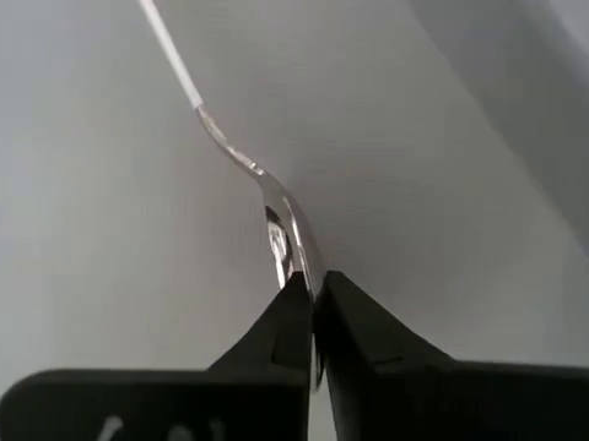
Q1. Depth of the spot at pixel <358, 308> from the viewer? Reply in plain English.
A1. Looks like 0.082 m.

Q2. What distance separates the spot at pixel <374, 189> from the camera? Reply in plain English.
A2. Around 0.108 m.

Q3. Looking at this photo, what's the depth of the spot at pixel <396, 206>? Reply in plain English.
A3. 0.108 m.

